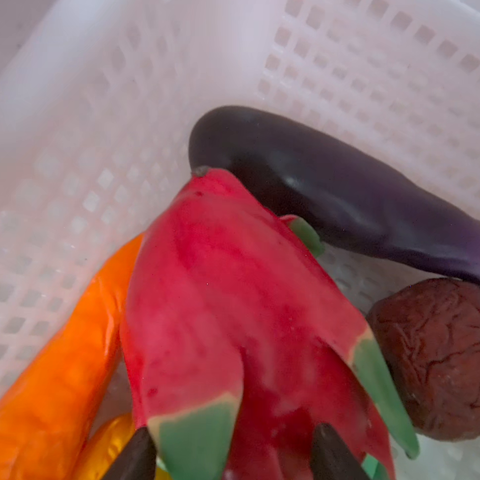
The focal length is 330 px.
Query: Which way should the camera pan to bring the wrinkled brown ball to the centre of the view, right or left?
Result: right
Query: If the image were mirrored left to right before planning, on which side, right or left, would the wrinkled brown ball appear?
Result: left
Query: If this photo were converted to a disparity image with closer points shown lighter, which would be darker, the purple eggplant or the pink dragon fruit @ (220,317)?
Result: the purple eggplant
Query: If this were one lens of a stereo pair, which would show the smaller disparity between left and right images: the pink dragon fruit @ (220,317) or the wrinkled brown ball?
Result: the wrinkled brown ball
Query: Panning a tight window horizontally from the pink dragon fruit @ (220,317) toward the purple eggplant: is that a pan to the left or right?
Result: right
Query: Looking at this photo, which side of the purple eggplant holds the pink dragon fruit @ (220,317), right or left?
Result: left
